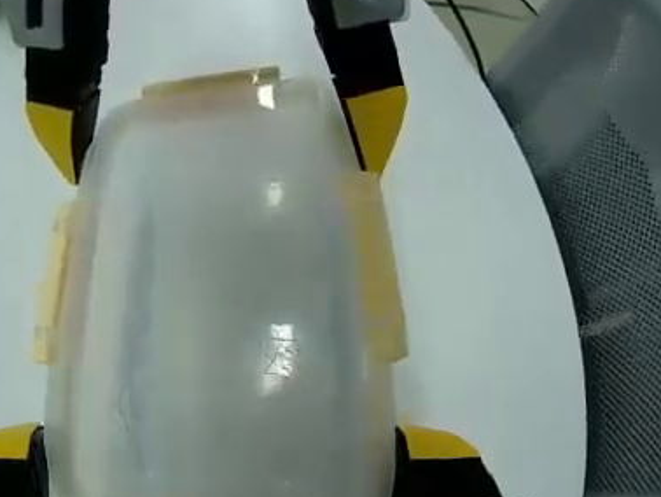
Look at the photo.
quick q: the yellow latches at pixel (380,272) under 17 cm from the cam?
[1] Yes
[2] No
1
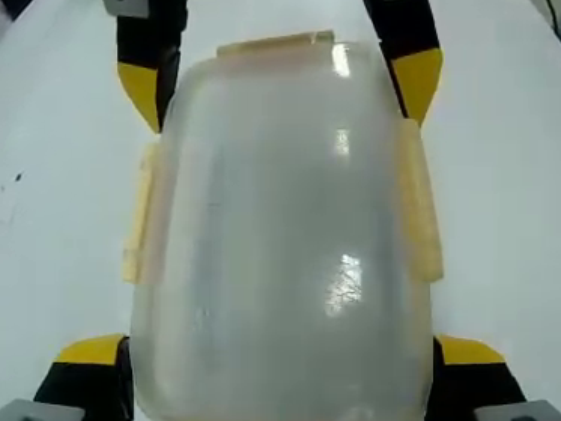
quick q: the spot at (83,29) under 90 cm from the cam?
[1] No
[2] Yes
2
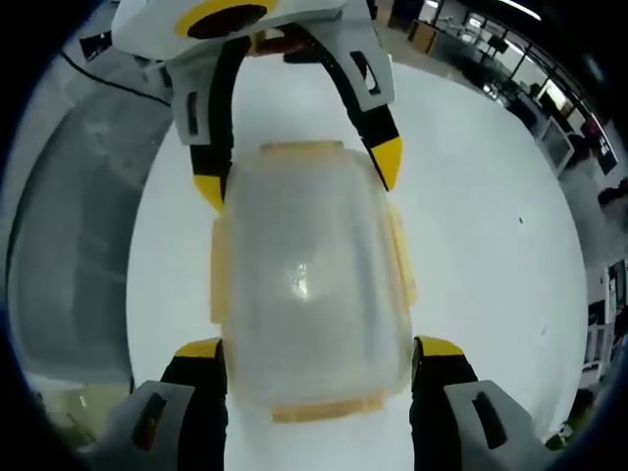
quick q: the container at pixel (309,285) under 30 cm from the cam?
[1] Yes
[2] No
1
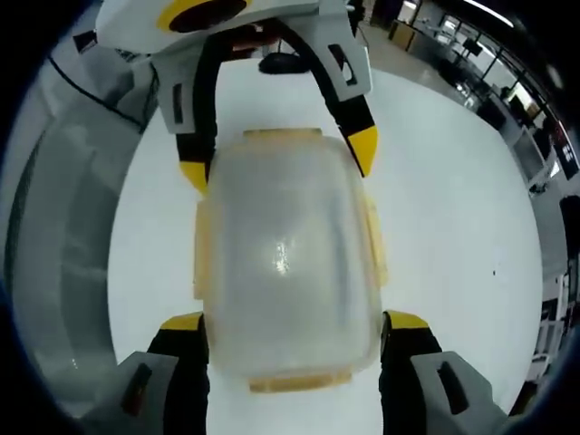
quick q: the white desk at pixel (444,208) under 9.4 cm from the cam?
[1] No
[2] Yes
1
